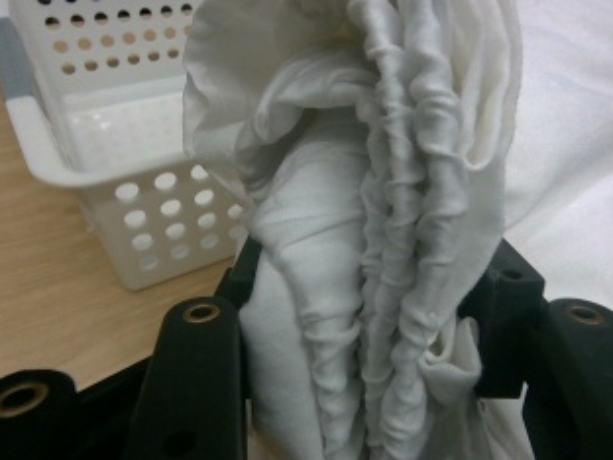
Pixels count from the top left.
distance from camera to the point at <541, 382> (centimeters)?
6.7 cm
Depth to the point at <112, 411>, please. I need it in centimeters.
6.8 cm
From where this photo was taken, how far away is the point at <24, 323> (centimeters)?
20.3 cm
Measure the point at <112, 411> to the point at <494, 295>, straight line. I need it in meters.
0.064 m
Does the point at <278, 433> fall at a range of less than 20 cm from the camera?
Yep
